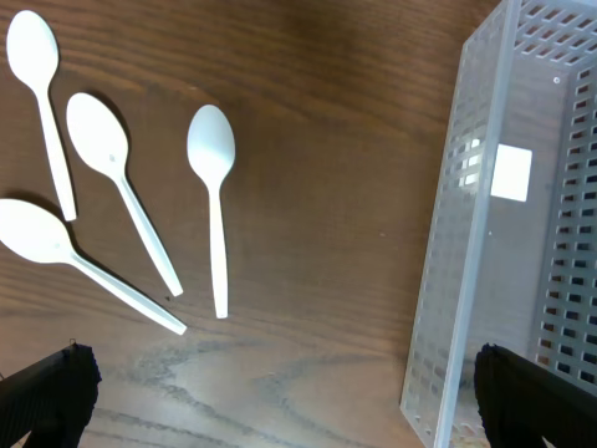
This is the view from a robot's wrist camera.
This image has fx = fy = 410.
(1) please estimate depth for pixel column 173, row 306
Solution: 31.1 centimetres
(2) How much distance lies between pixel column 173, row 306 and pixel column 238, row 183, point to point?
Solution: 10.9 centimetres
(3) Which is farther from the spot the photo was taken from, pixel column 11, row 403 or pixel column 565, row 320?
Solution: pixel column 565, row 320
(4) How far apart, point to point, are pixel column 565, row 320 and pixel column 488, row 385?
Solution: 28.7 centimetres
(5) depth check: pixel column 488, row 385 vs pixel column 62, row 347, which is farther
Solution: pixel column 62, row 347
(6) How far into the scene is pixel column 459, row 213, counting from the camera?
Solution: 28.7 centimetres
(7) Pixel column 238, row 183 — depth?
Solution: 32.2 centimetres
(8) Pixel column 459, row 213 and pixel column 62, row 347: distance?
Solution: 31.0 centimetres
